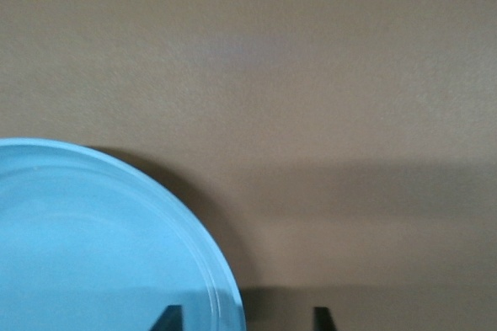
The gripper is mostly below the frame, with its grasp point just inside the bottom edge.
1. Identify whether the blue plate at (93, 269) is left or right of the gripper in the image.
left
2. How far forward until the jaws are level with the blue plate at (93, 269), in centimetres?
1.5
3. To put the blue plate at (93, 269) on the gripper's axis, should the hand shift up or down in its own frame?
up
